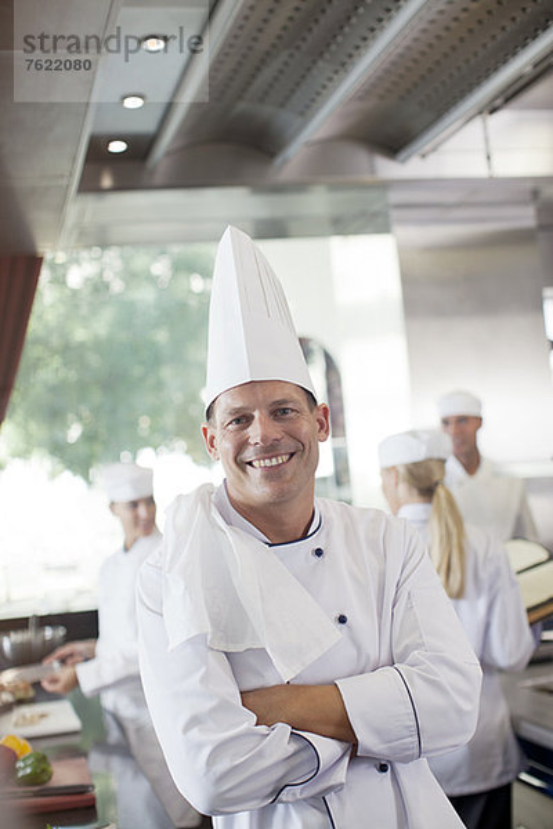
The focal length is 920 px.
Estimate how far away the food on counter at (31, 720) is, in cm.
197.5
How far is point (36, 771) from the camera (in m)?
1.44
